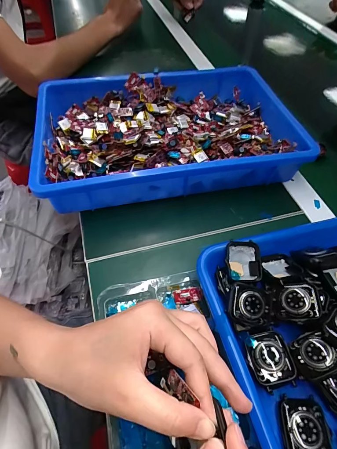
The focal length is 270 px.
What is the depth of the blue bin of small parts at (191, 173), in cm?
41.7
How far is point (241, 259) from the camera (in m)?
0.28
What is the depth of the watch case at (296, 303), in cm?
25.7
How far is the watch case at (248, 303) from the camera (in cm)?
25.5
